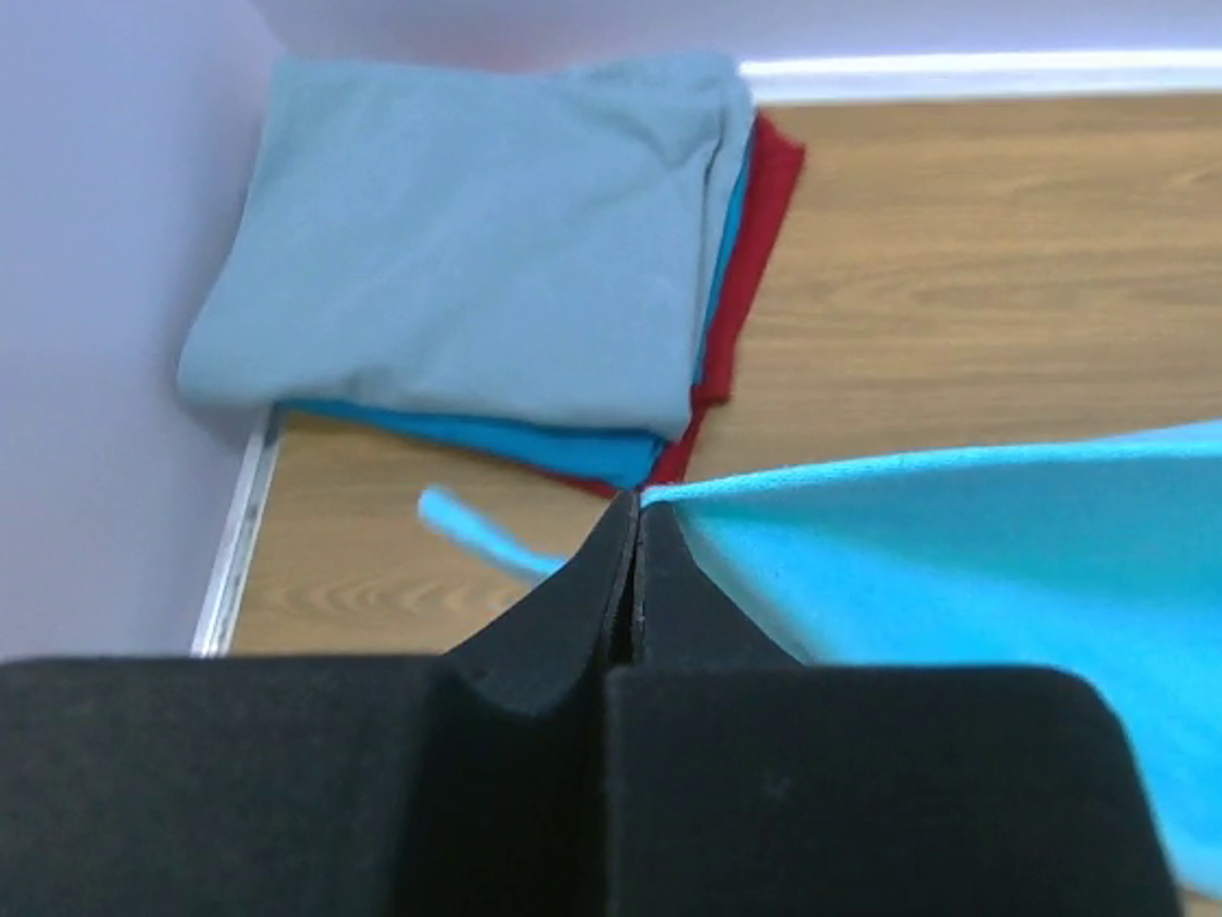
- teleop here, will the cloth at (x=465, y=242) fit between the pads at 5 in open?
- no
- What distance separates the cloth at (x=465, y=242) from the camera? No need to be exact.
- I'd say 44 cm.
